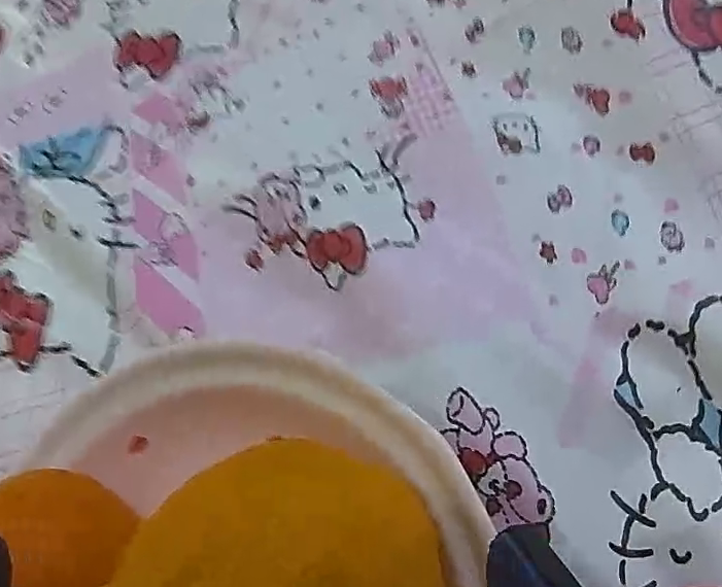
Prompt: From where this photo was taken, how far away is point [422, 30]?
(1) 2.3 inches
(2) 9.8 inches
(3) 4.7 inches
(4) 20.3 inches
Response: 2

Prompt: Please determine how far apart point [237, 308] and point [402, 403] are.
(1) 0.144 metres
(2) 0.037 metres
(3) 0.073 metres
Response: 3

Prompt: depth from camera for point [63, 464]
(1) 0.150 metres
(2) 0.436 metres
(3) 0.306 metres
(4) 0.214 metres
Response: 4

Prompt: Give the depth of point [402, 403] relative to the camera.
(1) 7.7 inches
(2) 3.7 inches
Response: 1

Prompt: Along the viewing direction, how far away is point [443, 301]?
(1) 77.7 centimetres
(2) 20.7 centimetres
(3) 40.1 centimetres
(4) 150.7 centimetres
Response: 2

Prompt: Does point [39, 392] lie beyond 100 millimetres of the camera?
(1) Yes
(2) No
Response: 1

